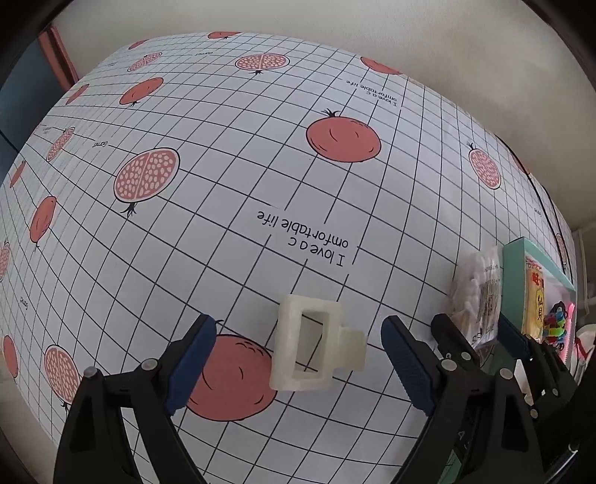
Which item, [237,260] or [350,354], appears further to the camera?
[237,260]

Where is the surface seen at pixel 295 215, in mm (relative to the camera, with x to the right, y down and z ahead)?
(0, -29, 161)

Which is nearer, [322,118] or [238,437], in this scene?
[238,437]

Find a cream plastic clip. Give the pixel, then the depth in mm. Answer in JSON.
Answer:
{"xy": [312, 344], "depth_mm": 137}

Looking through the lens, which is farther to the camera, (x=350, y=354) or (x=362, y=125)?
(x=362, y=125)

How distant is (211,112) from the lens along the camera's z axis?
188mm

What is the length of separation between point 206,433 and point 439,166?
1.016 ft

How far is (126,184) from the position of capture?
6.29 inches

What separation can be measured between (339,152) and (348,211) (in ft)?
0.193

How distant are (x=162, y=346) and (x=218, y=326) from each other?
4.6 cm

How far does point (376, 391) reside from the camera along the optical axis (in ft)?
0.427

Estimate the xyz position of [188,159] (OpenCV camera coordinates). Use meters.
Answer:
(-0.093, -0.083, 0.170)

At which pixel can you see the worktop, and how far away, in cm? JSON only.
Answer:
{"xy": [231, 156], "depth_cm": 17.2}

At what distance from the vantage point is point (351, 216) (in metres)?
0.164

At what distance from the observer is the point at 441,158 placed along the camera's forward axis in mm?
194

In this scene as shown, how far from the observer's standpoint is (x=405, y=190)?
0.176 meters

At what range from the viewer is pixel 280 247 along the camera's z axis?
15.4cm

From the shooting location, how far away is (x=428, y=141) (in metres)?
0.199

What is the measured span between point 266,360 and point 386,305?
0.088m
